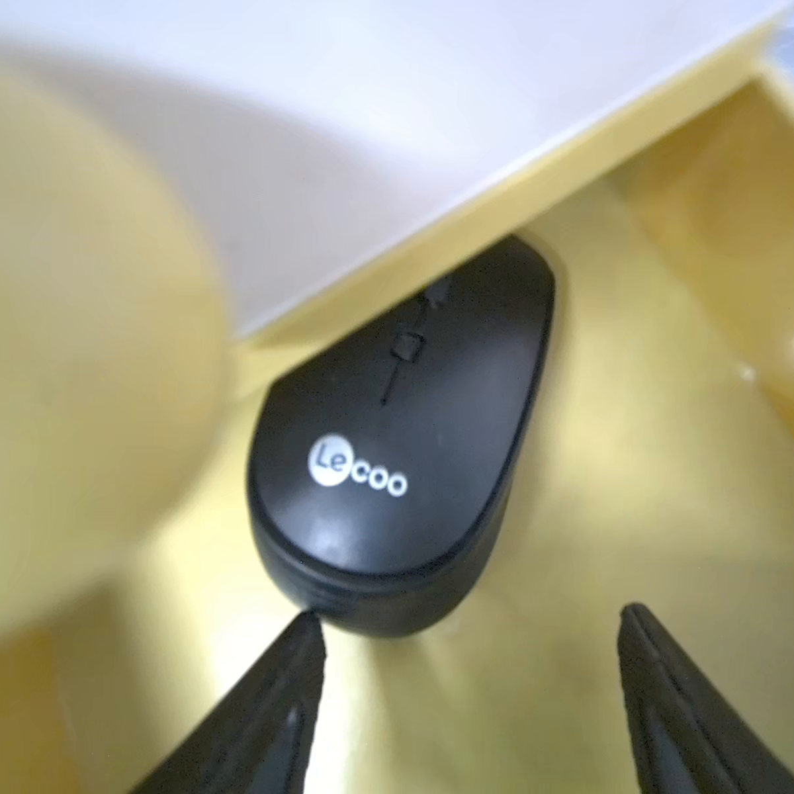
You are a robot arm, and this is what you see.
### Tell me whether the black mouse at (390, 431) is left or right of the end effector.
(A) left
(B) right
(A) left

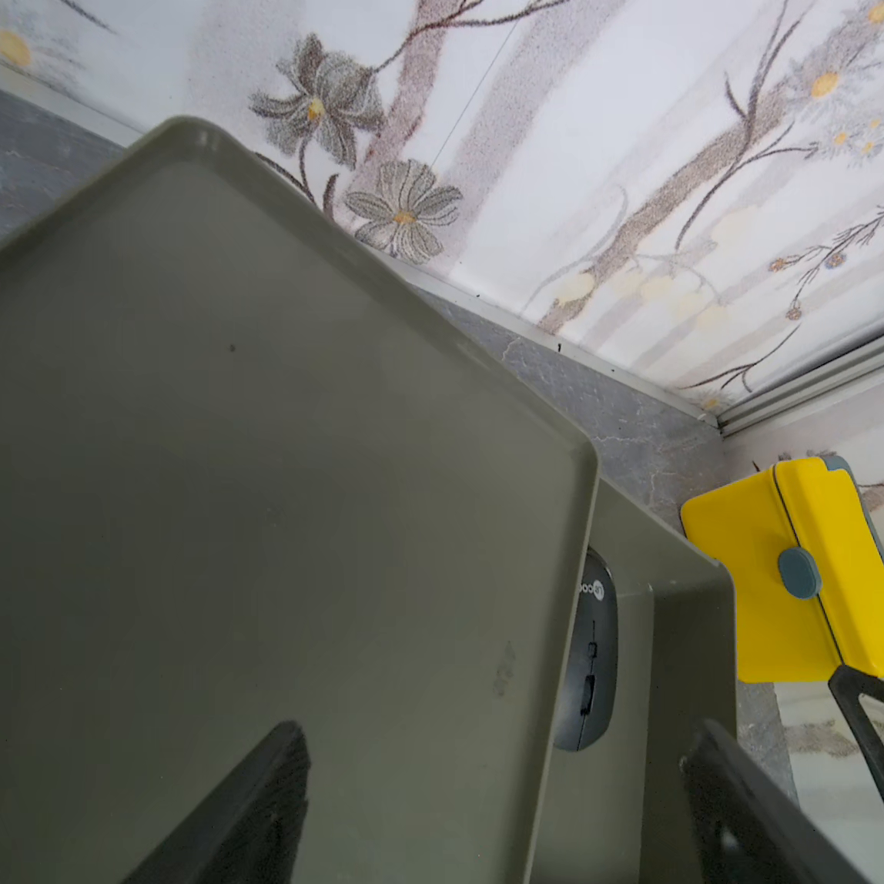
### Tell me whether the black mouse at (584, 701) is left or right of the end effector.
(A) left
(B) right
(B) right

